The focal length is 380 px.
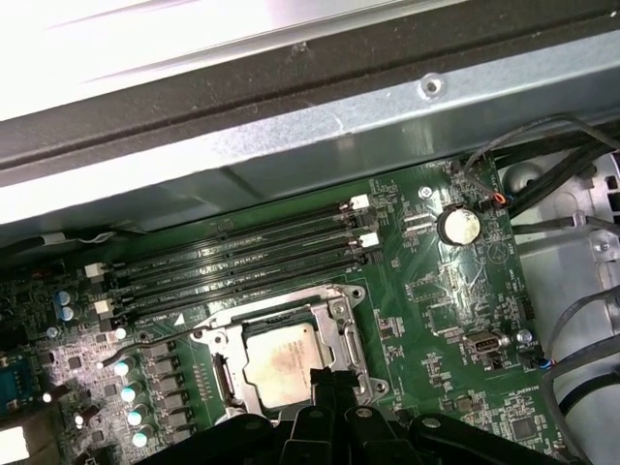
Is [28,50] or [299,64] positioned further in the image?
[28,50]

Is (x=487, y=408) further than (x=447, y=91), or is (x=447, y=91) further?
(x=487, y=408)

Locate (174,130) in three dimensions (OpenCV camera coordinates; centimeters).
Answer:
(-2.5, -2.0, 7.1)

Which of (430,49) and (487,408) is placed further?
(487,408)

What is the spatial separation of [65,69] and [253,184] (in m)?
0.181

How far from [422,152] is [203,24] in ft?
0.544

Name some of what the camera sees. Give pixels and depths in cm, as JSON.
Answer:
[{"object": "thin locking lever", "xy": [141, 344], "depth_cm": 21.4}]

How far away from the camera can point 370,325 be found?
0.220m

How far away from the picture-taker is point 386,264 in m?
0.220

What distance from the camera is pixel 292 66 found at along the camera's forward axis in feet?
0.227

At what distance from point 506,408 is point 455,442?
5.96 inches

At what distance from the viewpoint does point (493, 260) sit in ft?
0.719

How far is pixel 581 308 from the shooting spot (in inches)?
9.12

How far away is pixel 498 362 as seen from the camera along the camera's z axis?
211 millimetres

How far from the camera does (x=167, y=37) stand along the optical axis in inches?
9.54

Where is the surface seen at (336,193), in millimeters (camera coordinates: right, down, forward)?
(15, -25, 217)

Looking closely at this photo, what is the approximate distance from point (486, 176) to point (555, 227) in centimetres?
5.9

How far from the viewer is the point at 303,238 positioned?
217 millimetres
